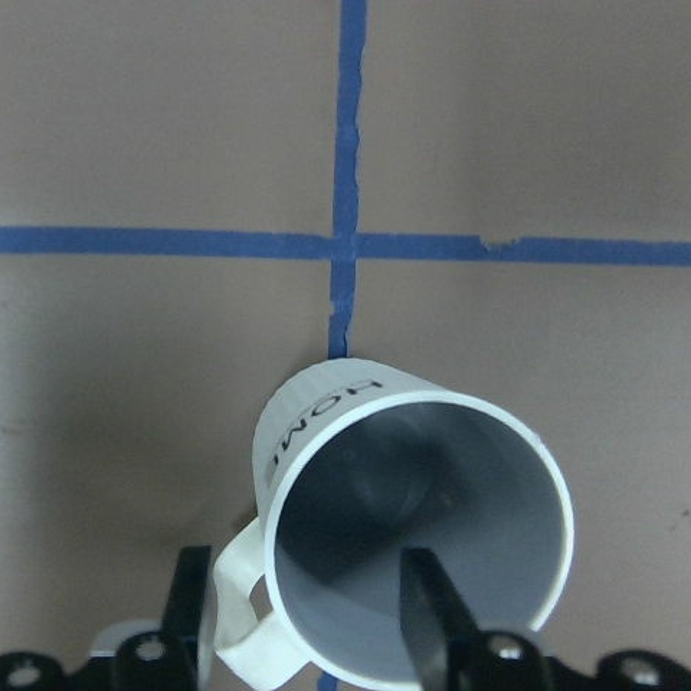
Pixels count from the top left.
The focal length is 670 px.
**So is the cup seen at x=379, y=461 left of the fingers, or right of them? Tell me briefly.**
Looks like right.

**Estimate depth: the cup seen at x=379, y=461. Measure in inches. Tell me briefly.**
About 10.6 inches.

